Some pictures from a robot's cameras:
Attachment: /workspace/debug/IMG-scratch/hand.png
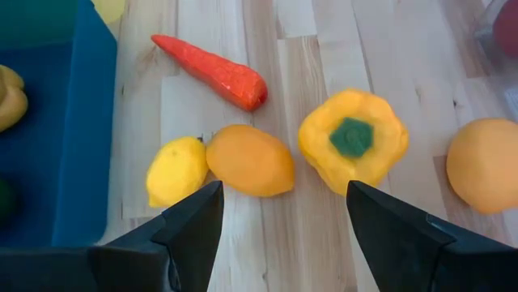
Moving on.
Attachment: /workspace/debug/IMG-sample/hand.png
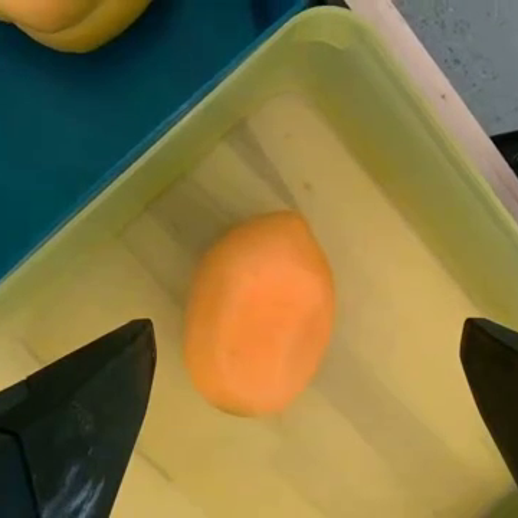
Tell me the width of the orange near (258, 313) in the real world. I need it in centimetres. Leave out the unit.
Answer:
5.1
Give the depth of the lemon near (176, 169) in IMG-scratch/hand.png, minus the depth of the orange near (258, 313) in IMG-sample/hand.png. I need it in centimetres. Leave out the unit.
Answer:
6.5
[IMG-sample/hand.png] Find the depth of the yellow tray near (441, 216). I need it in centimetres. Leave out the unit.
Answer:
19.6
